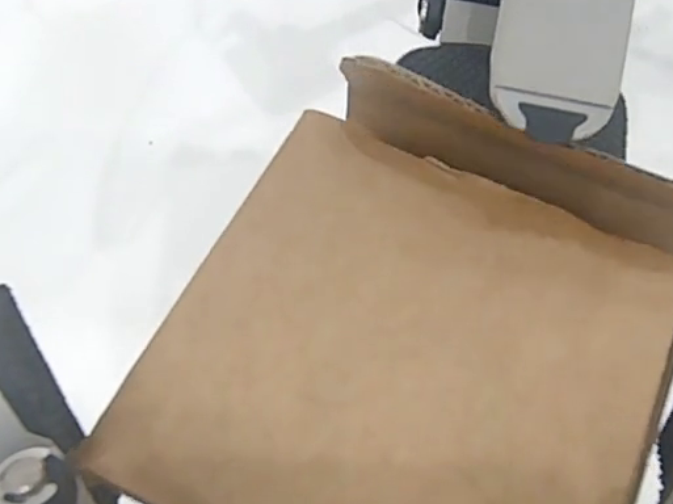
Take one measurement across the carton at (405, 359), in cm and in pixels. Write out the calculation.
Actual span ≈ 8.2 cm
Endpoints: (193, 277), (650, 455)
Apparent span = sqrt((650 - 193)^2 + (455 - 277)^2) = 490 px
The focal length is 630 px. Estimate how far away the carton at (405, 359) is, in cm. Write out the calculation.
Distance from the camera = focal length * actual span / apparent span = 630 * 8.2 / 490 = 10.5 cm
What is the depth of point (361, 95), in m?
0.123
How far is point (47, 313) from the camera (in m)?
0.200
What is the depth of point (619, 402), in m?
0.102
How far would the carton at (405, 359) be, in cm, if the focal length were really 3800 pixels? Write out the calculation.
Distance from the camera = focal length * actual span / apparent span = 3800 * 8.2 / 490 = 63.6 cm
